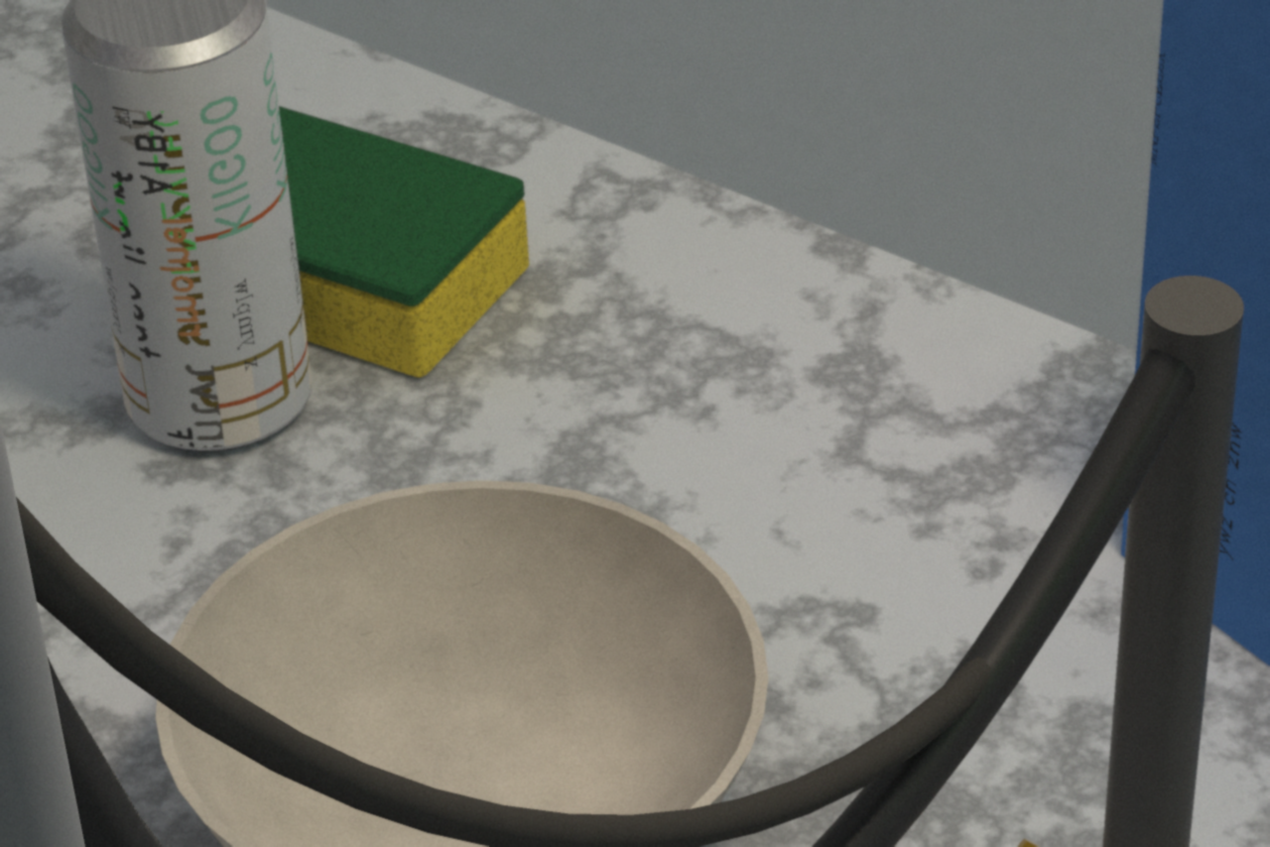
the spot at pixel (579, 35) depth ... 226.4 centimetres
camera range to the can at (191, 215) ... 88.9 centimetres
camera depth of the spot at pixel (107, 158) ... 88.4 centimetres
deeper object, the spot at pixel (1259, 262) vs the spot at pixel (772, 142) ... the spot at pixel (772, 142)
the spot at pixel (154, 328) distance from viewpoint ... 91.5 centimetres
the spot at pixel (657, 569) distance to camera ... 84.6 centimetres
